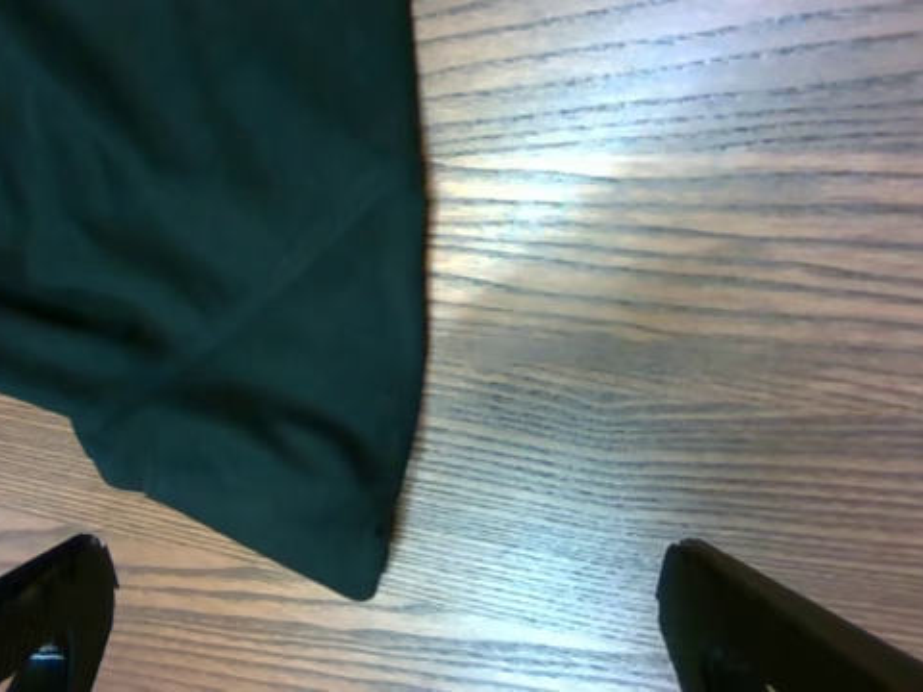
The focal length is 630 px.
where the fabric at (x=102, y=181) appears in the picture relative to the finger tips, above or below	above
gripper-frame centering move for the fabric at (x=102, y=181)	left: 10.6 cm, then up: 3.0 cm
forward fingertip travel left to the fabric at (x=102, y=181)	16.3 cm
